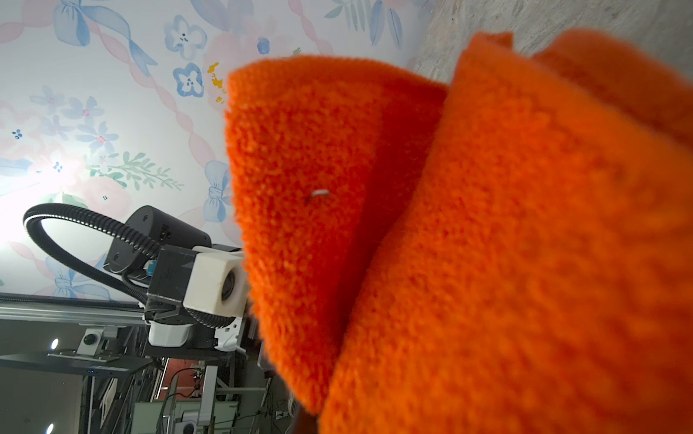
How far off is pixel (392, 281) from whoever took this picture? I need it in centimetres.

Looks like 6 cm.

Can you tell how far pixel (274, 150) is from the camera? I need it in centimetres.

Approximately 6 cm.

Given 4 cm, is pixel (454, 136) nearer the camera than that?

no

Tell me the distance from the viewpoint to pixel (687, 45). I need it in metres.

0.26 m, roughly.

